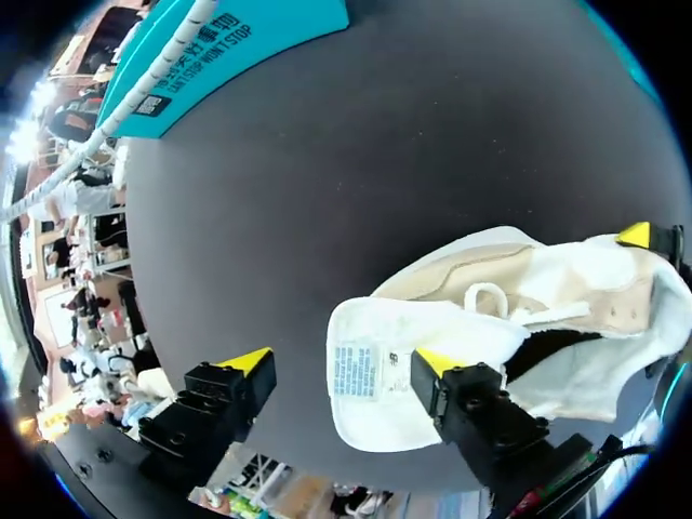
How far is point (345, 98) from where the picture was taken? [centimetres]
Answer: Estimated at 15.4 cm.
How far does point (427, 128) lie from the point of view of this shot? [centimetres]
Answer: That's 14.0 cm.
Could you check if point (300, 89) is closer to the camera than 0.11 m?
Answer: Nope.
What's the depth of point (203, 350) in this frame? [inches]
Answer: The depth is 11.8 in.
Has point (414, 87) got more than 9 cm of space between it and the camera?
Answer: Yep.
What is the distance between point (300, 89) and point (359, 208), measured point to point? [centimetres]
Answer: Roughly 13.1 cm.
